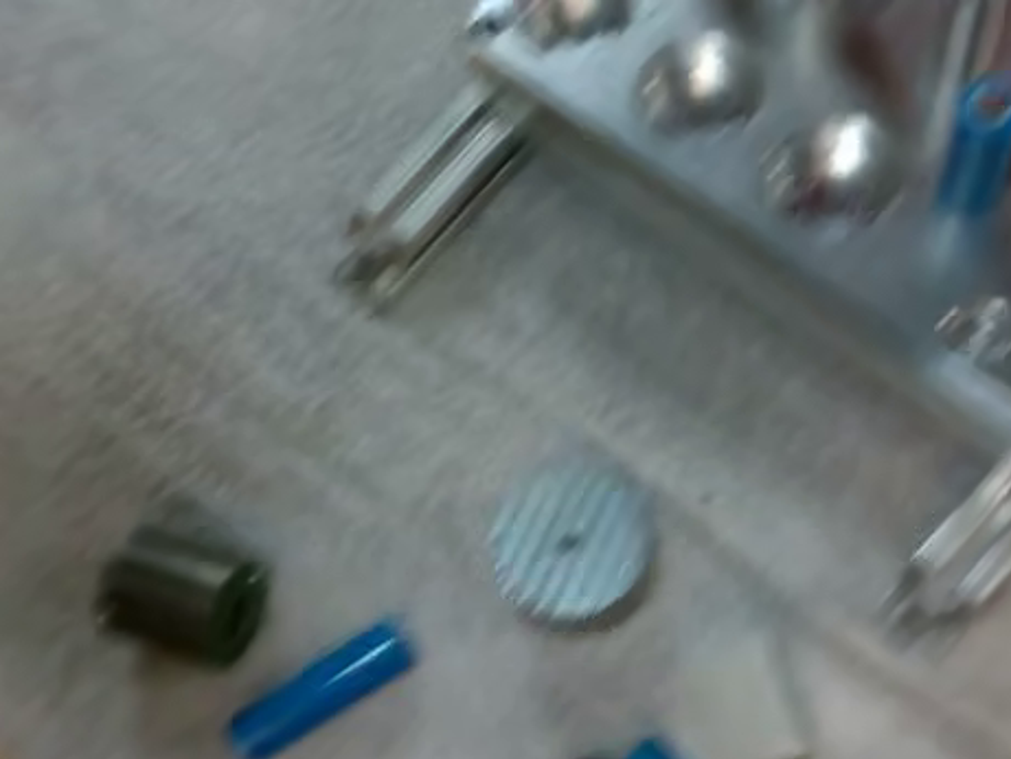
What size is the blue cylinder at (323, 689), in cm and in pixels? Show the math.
Actual size ≈ 6.6 cm
Endpoints: (231, 747), (404, 639)
Size in pixels = √((404 − 231)² + (747 − 639)²) = 204 px
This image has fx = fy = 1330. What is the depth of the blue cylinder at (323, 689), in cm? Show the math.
Distance = focal length × actual size / size in pixels = 1330 × 6.6 / 204 = 43.0 cm
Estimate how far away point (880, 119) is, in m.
0.415
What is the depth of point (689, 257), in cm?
47.4
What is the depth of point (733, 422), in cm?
45.5
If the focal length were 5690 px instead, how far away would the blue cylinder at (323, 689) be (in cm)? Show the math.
Distance = focal length × actual size / size in pixels = 5690 × 6.6 / 204 = 184.1 cm
